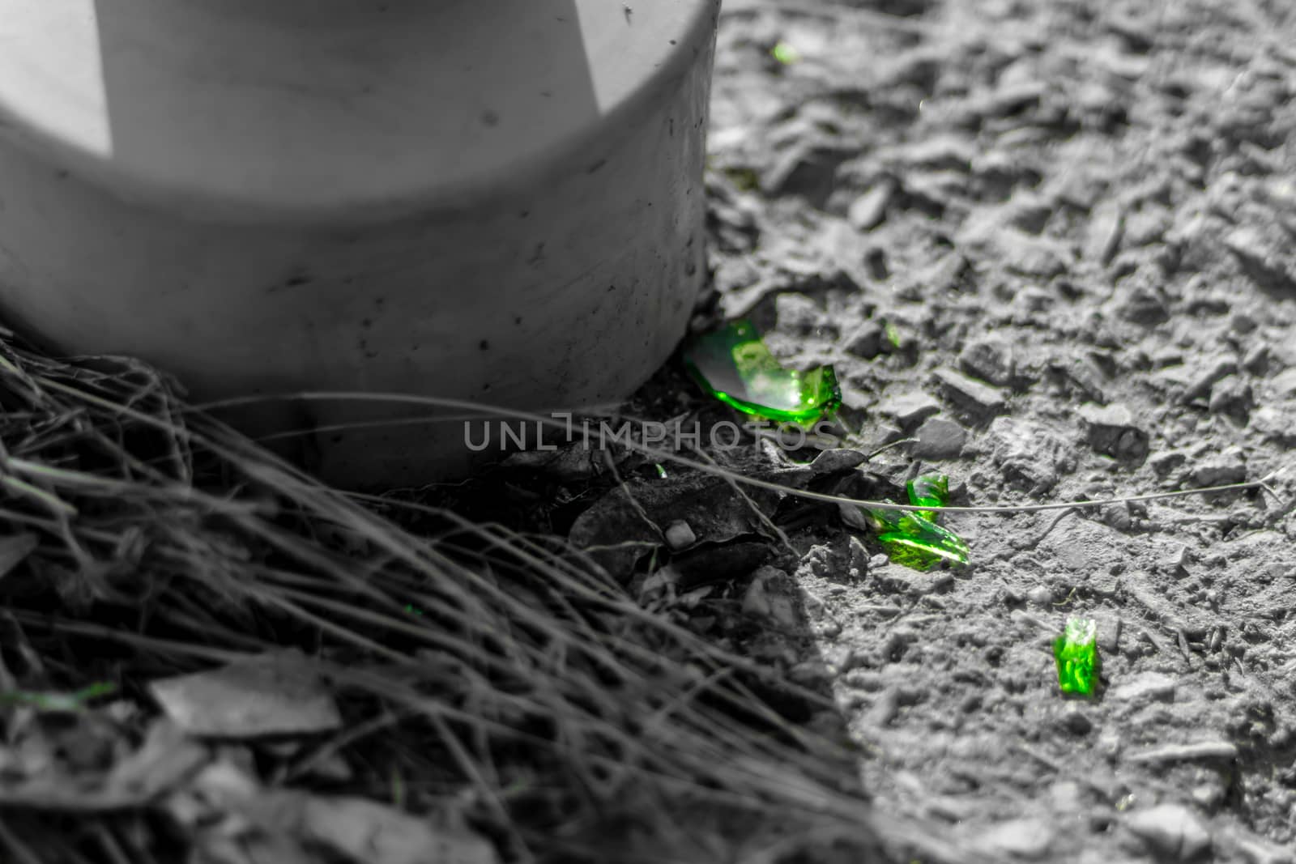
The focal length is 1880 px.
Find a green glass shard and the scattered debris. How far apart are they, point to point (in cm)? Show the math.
Green glass shard: at (760, 377), depth ≈ 43.3 cm
Scattered debris: at (250, 699), depth ≈ 34.8 cm
Difference across the image ≈ 11.7 cm
Depth difference = 43.3 − 34.8 = 8.5 cm
Distance = √(difference across the image² + depth difference²) = √(11.7² + 8.5²) = 14.5 cm
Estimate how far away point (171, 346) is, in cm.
36.8
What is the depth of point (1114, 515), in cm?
40.5
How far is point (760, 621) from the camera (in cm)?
38.1
